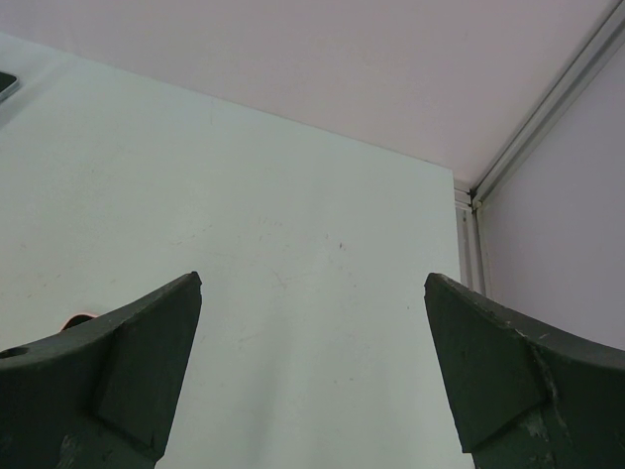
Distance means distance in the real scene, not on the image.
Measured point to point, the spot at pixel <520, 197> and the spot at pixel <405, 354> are 31.3 cm apart.
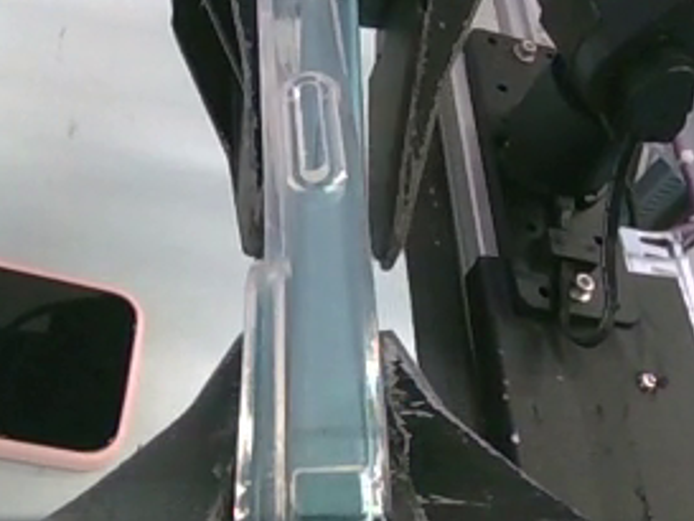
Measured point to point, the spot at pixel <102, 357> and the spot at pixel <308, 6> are 27.8 cm apart.
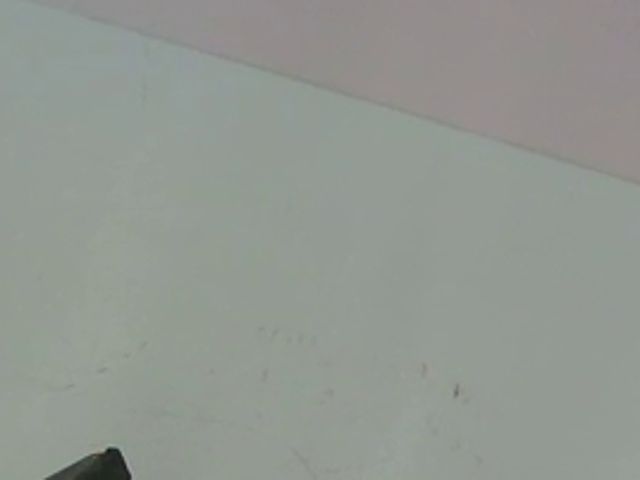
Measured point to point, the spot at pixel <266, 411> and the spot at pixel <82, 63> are 29.5 cm apart.
